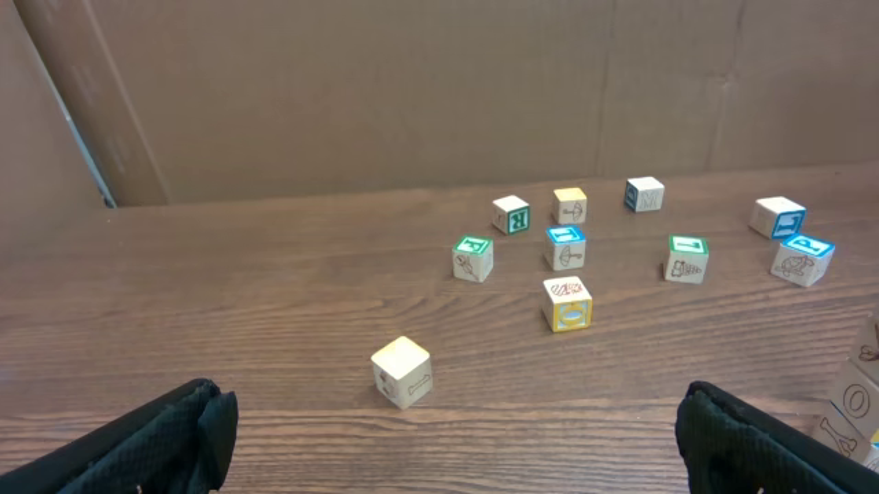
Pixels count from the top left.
From the hand's current position, the green-faced cube at (688, 247) is to the right.
From where the picture was taken, the blue-faced cube at (804, 255) is about 0.367 meters away.
Compared with the jaws, the blue-faced cube at (804, 255) is off to the right.
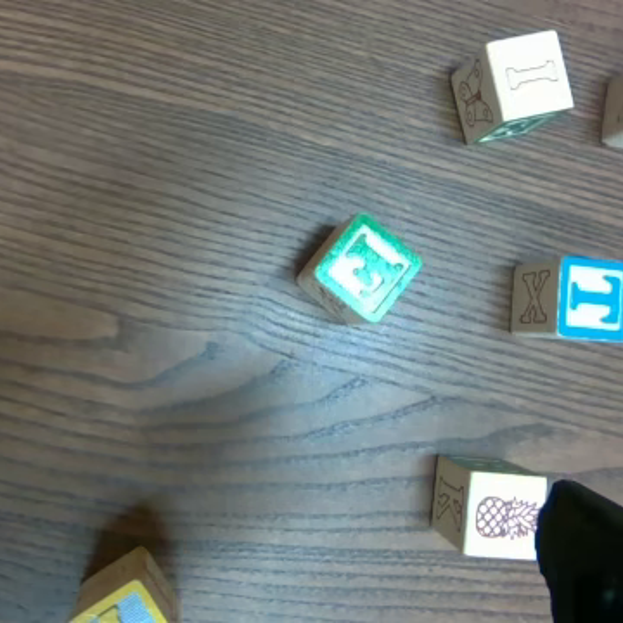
From the hand's current position, the green-faced cube at (360, 270) is to the right.
From where the picture was taken, the pineapple cube at (490, 494) is about 0.203 meters away.
Compared with the jaws, the pineapple cube at (490, 494) is off to the right.
